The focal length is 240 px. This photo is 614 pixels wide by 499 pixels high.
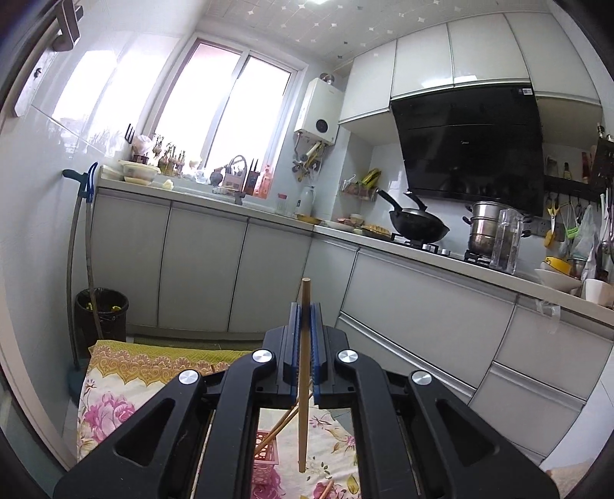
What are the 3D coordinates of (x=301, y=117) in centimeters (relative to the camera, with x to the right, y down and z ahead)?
(-5.0, -105.3, 165.3)

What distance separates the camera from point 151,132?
4.208 feet

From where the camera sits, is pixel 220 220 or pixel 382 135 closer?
pixel 220 220

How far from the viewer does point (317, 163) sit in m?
1.88

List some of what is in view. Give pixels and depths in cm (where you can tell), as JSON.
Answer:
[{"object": "bin", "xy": [102, 311]}, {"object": "wok", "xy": [418, 226], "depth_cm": 103.3}, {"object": "pink lattice holder", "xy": [265, 457]}, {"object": "plain wooden chopstick", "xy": [303, 384]}]

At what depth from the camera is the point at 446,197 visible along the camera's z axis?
1201mm

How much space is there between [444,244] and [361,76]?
1360 mm

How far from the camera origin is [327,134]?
1.73 meters

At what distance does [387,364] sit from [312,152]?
5.193 feet

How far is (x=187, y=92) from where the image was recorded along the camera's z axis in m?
1.36

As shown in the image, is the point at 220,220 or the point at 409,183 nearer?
the point at 220,220

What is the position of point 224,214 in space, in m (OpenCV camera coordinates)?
(-0.401, -0.177, 1.092)

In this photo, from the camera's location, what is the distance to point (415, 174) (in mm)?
1308

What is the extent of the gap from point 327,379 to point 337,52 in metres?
2.29

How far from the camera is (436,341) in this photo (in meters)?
0.68

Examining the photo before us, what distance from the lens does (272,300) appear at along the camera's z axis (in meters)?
1.34

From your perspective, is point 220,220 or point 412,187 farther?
point 412,187

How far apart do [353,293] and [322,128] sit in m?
1.32
